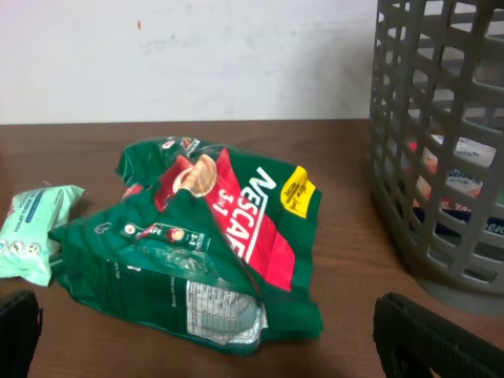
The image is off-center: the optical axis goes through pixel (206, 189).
(1) Tell me the x, y, z offset in m from the gripper's fingertips to the mint packet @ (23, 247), along camera axes x right, y down, z forward.
Solution: -0.176, 0.022, 0.232
